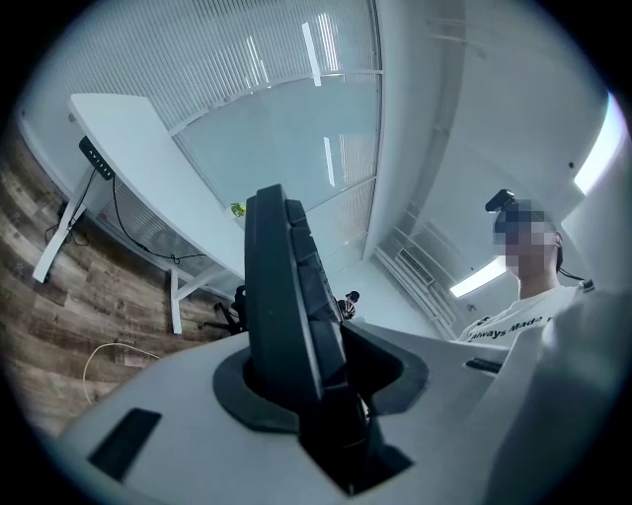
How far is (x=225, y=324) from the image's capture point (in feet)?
4.079

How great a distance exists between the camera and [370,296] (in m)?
2.975

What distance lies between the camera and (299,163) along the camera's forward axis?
3.439 ft

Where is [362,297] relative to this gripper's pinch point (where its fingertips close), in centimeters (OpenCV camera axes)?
(96.4, 95.1, 286.3)

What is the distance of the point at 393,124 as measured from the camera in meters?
1.058

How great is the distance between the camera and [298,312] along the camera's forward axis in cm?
6.2

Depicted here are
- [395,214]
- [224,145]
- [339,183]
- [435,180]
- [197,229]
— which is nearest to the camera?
[197,229]

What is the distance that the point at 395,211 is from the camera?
2.280 metres

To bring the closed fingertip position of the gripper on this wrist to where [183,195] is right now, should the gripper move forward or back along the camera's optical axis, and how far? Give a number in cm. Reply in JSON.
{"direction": "forward", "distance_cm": 41.6}

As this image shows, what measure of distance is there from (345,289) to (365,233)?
1.318m

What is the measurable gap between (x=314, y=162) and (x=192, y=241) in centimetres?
102.6

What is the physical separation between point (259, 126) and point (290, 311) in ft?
3.586

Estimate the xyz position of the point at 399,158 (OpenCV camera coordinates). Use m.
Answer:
(0.953, -1.057, 1.427)

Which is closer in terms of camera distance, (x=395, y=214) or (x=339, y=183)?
(x=339, y=183)

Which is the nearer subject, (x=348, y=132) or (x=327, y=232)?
(x=348, y=132)

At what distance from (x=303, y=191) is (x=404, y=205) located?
6.346 ft

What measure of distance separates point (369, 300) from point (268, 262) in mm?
3259

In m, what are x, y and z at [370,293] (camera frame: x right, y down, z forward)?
(1.154, 0.934, 3.002)

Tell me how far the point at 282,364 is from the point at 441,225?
2.916 m

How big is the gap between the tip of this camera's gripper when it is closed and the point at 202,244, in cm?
65.3

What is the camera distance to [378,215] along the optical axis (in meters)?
2.117

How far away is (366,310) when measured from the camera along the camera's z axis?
2853mm

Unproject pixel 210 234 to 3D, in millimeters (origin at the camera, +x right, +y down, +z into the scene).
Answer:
(-523, -77, 645)

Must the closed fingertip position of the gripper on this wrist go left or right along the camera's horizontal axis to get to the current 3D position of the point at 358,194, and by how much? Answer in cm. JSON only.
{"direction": "right", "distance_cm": 47.6}

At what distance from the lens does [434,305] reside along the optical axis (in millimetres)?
2383

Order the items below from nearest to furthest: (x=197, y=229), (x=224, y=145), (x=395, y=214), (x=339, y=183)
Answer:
(x=197, y=229), (x=224, y=145), (x=339, y=183), (x=395, y=214)

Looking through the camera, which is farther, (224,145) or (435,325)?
(435,325)
